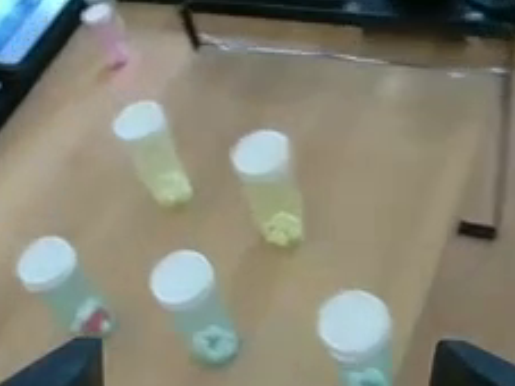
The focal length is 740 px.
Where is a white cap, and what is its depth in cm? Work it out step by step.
Pixel: (357, 325)
Opposite edges: (325, 341), (384, 304)
Apparent span = sqrt((384 - 325)^2 + (341 - 304)^2) = 70 px
True span ≈ 2.6 cm
Distance = focal length * true span / apparent span = 740 * 2.6 / 70 = 27.5 cm
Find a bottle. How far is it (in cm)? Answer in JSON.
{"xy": [180, 282], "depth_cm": 30.5}
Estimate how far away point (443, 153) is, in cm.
38.2
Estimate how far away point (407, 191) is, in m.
0.37
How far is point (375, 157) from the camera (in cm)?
39.3
